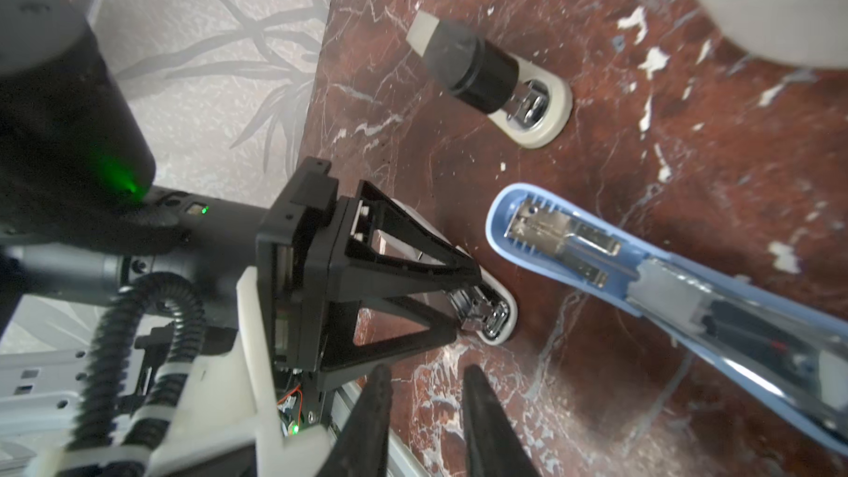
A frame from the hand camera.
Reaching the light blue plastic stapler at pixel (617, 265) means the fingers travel 2.8 inches to the right, 0.7 inches up and 1.1 inches forward.
